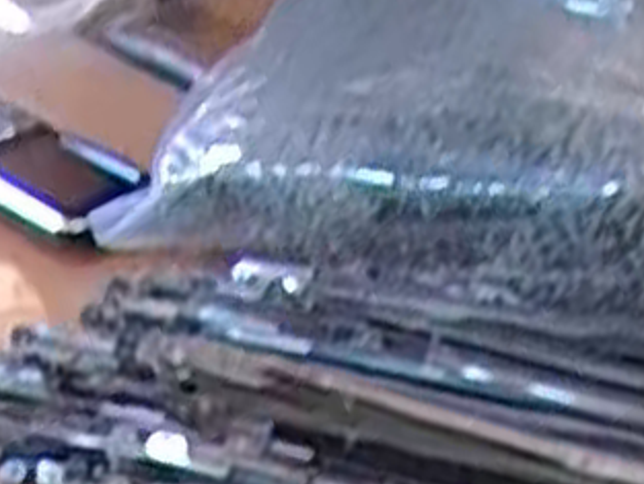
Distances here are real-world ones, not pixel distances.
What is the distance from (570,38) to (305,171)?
0.137 meters

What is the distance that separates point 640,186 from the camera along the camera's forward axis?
0.518m

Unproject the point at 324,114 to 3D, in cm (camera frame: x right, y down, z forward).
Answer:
(0.1, -4.6, 55.9)

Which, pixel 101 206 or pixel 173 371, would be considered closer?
pixel 173 371

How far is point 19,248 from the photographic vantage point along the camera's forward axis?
57.4cm

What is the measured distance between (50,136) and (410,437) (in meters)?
0.332

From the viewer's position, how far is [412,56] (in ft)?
1.925

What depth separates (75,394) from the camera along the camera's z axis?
372 millimetres

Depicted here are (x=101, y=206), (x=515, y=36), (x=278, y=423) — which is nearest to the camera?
(x=278, y=423)

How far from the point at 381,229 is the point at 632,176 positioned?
3.43 inches

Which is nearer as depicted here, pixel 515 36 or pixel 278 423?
pixel 278 423

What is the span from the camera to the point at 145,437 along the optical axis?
35.1 centimetres

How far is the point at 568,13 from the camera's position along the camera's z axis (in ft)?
2.026

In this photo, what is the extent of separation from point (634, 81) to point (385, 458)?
0.896ft

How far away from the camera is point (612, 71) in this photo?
58.3 cm

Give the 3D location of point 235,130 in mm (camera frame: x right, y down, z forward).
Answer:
(-31, -40, 557)

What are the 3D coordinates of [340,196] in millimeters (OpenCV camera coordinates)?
(6, -16, 533)

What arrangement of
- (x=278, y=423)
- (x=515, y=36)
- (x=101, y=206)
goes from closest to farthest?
(x=278, y=423) → (x=101, y=206) → (x=515, y=36)

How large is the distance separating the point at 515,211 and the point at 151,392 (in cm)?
21.4

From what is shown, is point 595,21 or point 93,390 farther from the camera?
point 595,21

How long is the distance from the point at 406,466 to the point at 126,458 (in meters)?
0.062

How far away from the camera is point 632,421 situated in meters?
0.367

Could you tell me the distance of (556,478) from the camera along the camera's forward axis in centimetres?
34.8
